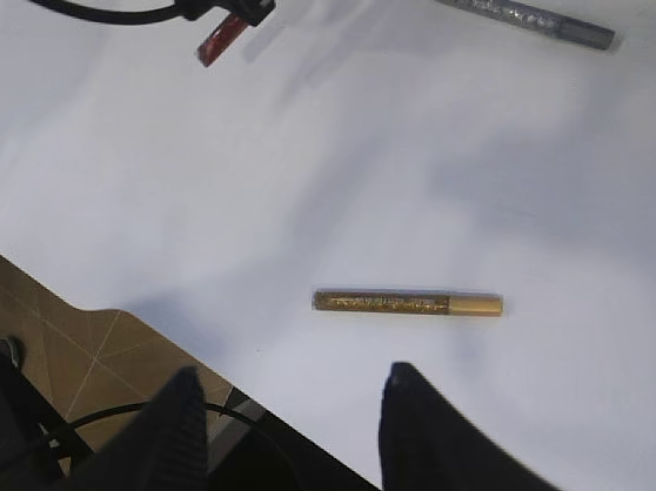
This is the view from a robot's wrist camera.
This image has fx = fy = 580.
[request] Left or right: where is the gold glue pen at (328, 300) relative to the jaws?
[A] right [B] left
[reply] A
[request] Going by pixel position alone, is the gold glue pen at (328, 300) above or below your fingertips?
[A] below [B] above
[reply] B
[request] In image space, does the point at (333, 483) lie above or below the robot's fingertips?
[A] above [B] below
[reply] B
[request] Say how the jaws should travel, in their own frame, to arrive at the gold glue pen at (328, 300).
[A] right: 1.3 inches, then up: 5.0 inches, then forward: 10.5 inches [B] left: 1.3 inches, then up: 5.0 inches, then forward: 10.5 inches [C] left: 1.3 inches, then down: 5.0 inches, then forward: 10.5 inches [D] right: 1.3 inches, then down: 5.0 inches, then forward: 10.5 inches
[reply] D
